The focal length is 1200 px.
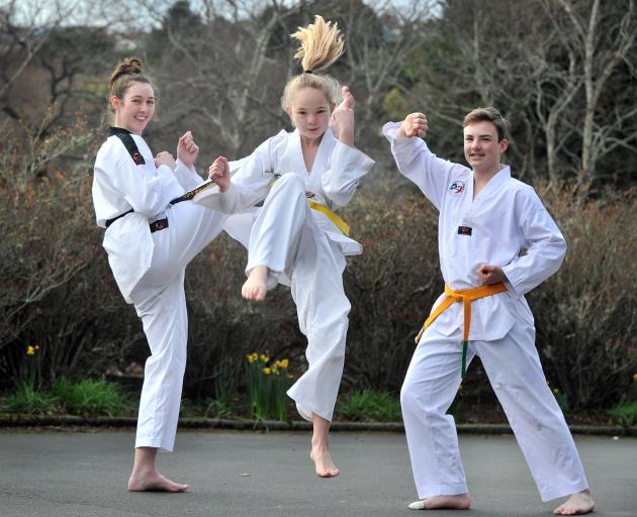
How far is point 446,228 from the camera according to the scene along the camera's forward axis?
254 inches

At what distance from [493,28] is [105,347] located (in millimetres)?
16137

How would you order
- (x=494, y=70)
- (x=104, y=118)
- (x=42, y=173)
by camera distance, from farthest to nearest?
(x=494, y=70), (x=42, y=173), (x=104, y=118)

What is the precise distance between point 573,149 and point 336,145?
68.1 ft

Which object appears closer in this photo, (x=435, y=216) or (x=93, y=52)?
(x=435, y=216)

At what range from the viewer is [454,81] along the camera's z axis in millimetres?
25766

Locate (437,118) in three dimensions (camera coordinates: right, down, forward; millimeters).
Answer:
(2694, -3175, 27250)

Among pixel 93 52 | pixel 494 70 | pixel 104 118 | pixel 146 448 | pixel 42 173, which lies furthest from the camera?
pixel 93 52

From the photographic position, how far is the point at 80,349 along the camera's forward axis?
1091 centimetres

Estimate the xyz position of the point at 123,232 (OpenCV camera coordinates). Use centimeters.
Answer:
(-107, -14, 658)

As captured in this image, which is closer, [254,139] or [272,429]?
[272,429]

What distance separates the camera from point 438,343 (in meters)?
6.41

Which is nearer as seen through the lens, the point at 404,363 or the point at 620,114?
the point at 404,363

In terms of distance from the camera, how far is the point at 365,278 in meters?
11.7

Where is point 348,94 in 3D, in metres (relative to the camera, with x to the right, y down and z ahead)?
(0.16, -0.89, 6.52)

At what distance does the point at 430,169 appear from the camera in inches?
261

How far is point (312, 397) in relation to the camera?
6363mm

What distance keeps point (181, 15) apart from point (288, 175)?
23.7 meters

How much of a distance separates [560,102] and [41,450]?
709 inches

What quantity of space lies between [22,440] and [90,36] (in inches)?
864

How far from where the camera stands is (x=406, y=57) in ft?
92.3

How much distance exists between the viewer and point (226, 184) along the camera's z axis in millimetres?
6352

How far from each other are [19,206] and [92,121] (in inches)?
797
